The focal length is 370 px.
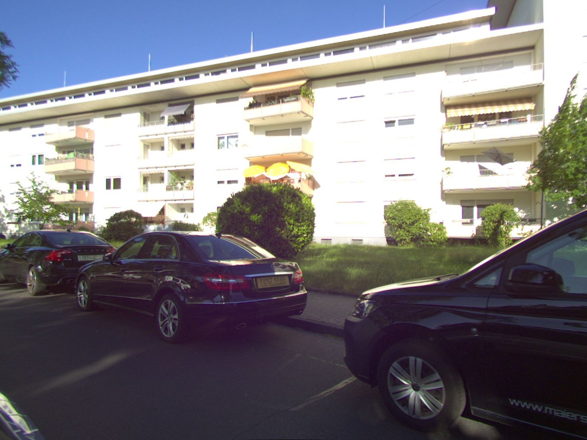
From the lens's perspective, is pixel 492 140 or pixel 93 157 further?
pixel 93 157

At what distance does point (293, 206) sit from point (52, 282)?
22.9 ft

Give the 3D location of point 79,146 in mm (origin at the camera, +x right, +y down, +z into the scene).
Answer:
(-20487, -6883, 34816)

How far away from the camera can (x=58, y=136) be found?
33266 mm

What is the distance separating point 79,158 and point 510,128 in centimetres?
3344

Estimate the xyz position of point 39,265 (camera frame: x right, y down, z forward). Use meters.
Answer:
(-5.45, 0.95, 7.82)

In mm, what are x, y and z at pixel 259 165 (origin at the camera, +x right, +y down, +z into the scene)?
(-2602, -4070, 28170)

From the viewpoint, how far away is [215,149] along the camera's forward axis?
2926 cm

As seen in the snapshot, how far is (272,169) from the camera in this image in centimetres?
2514

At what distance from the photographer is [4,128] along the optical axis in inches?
1499

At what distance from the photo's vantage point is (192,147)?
31783 millimetres

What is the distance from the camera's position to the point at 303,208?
12.6 meters

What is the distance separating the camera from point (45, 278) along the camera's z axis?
7.67 metres

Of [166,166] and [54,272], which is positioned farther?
[166,166]

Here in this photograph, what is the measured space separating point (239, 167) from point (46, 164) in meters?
19.9

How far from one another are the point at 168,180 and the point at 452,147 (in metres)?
22.1

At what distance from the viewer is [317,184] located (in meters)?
26.2

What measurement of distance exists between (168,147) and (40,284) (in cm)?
2475

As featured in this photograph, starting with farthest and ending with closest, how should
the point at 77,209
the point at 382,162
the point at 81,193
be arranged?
the point at 77,209 > the point at 81,193 > the point at 382,162

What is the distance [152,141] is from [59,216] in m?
9.64

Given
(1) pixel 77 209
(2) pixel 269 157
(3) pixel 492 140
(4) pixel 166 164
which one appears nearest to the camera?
(3) pixel 492 140

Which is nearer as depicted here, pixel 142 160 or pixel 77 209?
pixel 142 160

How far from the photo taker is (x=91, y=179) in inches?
1348
